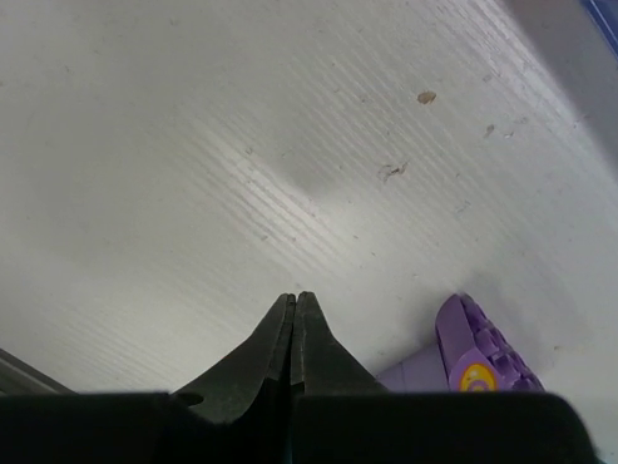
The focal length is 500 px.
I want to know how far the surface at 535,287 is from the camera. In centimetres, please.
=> The camera is separated from the surface at 535,287 by 19.4 centimetres.
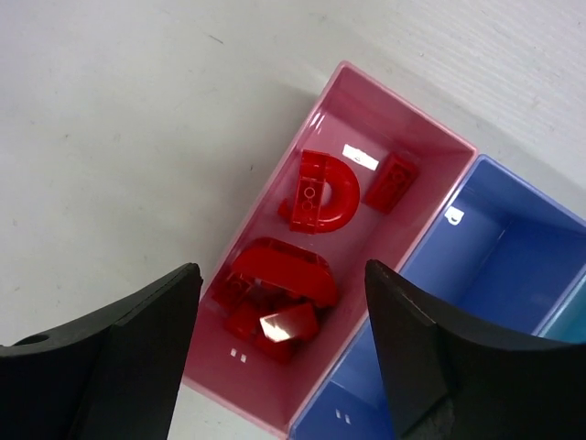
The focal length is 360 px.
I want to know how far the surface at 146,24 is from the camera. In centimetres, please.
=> The camera is separated from the surface at 146,24 by 22.1 centimetres.
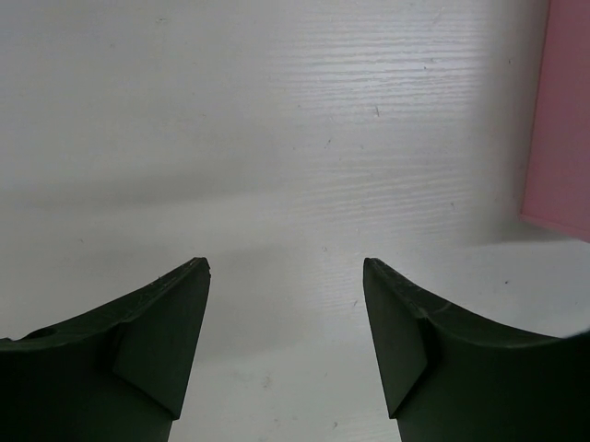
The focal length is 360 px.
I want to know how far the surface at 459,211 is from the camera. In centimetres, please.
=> The camera is separated from the surface at 459,211 by 23.9 centimetres.
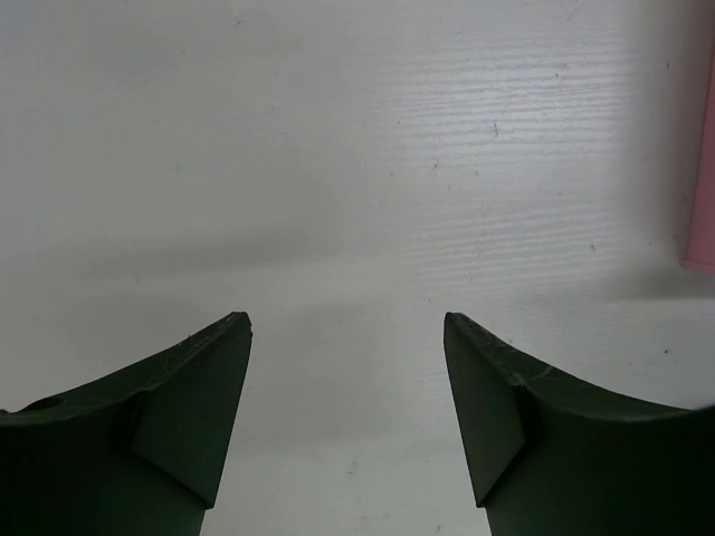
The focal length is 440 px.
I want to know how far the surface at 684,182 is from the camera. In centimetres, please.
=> The camera is separated from the surface at 684,182 by 22.0 centimetres.
